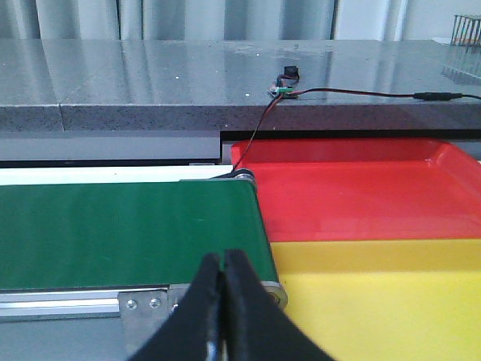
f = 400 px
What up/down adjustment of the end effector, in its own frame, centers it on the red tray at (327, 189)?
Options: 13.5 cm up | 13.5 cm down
13.5 cm down
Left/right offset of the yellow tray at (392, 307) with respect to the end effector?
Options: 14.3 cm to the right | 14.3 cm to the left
14.3 cm to the right
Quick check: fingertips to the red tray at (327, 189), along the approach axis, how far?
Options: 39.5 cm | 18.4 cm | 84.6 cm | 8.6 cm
39.5 cm
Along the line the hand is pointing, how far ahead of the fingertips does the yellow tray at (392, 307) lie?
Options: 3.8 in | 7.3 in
7.3 in
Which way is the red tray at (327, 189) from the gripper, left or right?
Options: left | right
right
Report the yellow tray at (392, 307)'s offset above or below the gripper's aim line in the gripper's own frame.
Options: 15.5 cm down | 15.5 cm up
15.5 cm down
